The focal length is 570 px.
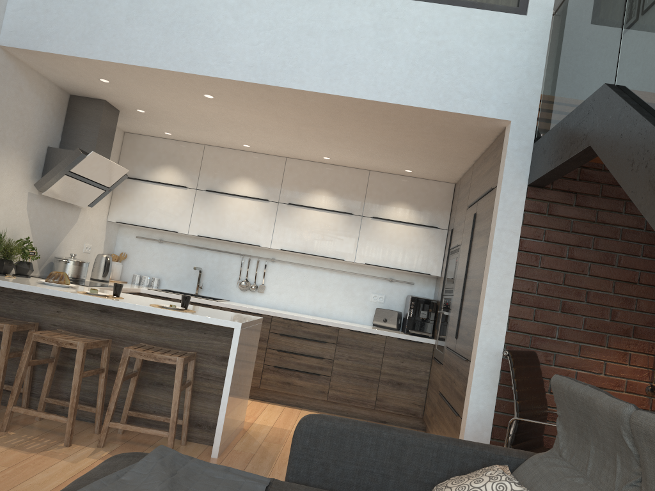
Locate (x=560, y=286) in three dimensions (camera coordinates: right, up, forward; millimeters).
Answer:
(1435, -255, 3500)

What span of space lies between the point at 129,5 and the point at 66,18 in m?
0.44

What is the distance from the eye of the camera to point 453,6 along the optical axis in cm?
368

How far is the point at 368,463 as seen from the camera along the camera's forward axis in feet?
7.24

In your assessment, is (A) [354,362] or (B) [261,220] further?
(B) [261,220]

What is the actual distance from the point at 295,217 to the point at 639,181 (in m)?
3.97

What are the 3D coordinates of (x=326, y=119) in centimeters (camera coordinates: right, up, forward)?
(-1, 94, 426)

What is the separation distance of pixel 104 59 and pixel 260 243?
2.43m

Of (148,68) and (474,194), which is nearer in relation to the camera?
(148,68)

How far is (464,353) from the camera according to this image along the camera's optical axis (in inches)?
152

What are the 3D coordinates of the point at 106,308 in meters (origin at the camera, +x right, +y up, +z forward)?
(-1.51, -0.43, 3.87)

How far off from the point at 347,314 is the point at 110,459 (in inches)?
156

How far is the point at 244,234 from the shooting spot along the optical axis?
5.75m

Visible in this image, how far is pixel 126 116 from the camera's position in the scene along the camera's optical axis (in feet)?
17.1

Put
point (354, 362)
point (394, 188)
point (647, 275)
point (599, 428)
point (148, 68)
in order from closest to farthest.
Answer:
point (599, 428), point (647, 275), point (148, 68), point (354, 362), point (394, 188)

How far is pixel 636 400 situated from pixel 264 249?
3757 millimetres

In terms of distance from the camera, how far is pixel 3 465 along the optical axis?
2867 millimetres

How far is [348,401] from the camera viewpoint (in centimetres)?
529

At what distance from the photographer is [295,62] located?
371 cm

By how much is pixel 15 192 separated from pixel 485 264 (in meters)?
3.47

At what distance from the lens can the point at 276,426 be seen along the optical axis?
14.9ft

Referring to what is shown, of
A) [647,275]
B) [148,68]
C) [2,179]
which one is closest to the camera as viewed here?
[647,275]

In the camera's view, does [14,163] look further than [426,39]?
Yes
